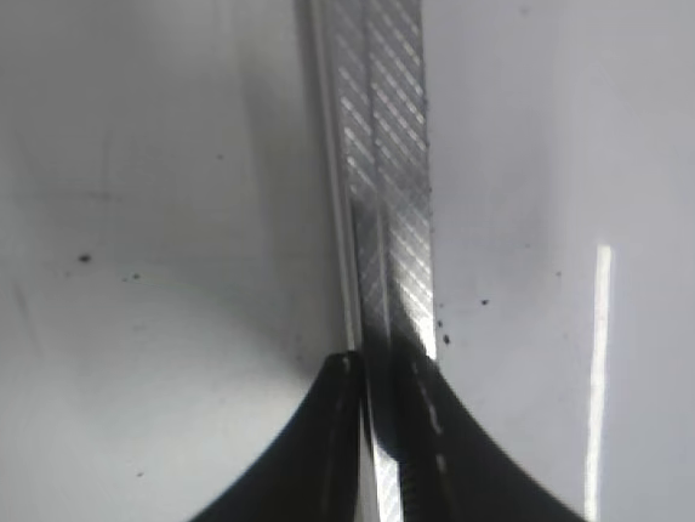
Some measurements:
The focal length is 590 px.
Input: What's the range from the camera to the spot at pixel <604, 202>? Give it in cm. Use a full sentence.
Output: The distance between the lens and the spot at pixel <604, 202> is 11.9cm.
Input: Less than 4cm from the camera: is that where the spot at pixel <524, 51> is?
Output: nope
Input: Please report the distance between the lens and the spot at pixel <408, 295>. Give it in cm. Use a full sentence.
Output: By my estimate, the spot at pixel <408, 295> is 11.0cm from the camera.
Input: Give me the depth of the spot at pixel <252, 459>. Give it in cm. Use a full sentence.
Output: Looking through the camera, the spot at pixel <252, 459> is about 12.8cm away.
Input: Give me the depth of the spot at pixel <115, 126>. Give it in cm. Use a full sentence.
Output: The camera depth at the spot at pixel <115, 126> is 9.8cm.
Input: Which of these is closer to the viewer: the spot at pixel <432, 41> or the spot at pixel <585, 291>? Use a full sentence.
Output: Comparing how far the spot at pixel <432, 41> and the spot at pixel <585, 291> are from the camera, the nearer is the spot at pixel <432, 41>.
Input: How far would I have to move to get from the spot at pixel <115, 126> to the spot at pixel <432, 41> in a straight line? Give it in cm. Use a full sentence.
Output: The actual distance between the spot at pixel <115, 126> and the spot at pixel <432, 41> is close to 5.5cm.
